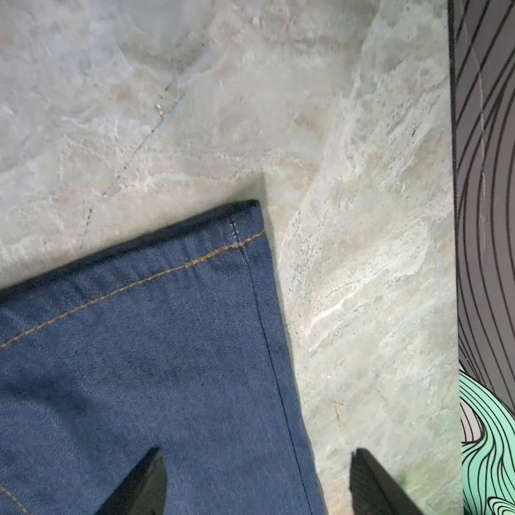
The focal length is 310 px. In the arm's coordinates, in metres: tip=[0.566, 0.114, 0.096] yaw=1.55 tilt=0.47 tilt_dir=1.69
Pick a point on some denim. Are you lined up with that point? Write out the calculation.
Denim: at (129, 354)
Where the gripper would land: (182, 331)
Offset right in the image ≈ -0.026 m
Offset up in the image ≈ -0.006 m
Image right, in the arm's axes = (cos(yaw), sin(yaw)) = (cos(1.55), sin(1.55)) = (0.021, 1.000)
Image up, in the arm's axes = (-sin(yaw), cos(yaw)) = (-1.000, 0.021)
Move = offset right × image right + offset up × image up = -0.026 × (0.021, 1.000) + (-0.006) × (-1.000, 0.021) = (0.005, -0.026) m
Target = tip + move = (0.566, 0.114) + (0.005, -0.026) = (0.571, 0.088) m
Distance to move = √(0.005² + (-0.026)²) = 0.026 m
Lined up (within 0.02 m)? 0.026 ≥ 0.02, so no
